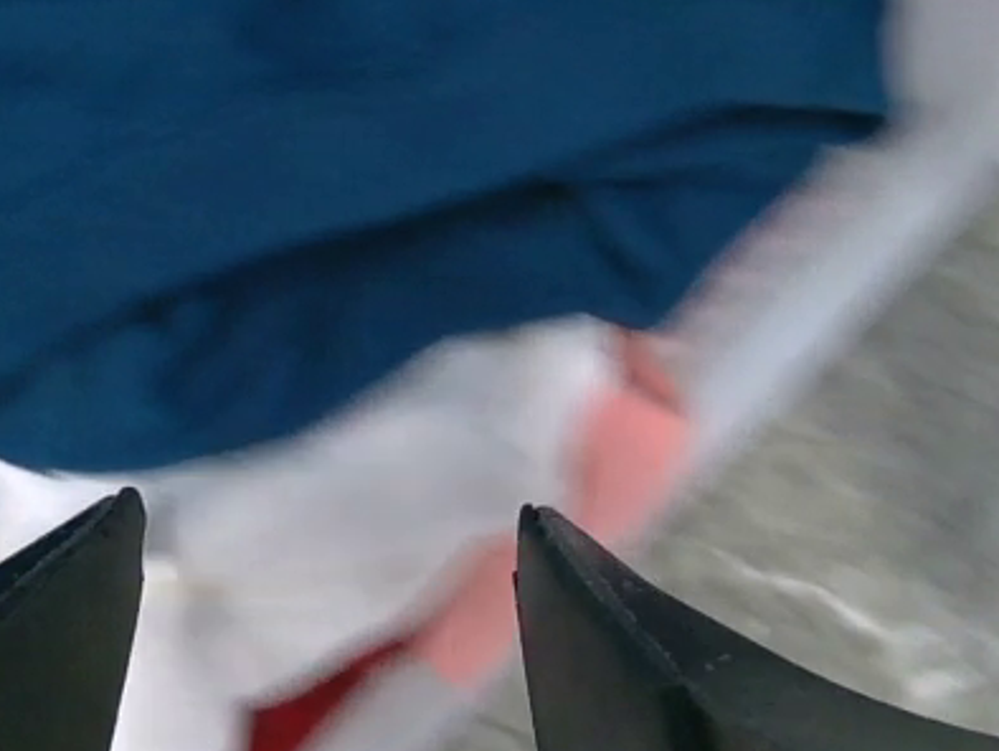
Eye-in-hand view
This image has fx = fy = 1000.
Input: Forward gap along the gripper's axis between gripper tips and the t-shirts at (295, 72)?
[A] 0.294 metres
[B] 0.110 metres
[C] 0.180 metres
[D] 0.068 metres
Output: [D] 0.068 metres
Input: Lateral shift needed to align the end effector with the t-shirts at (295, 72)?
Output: Left by 0.007 metres
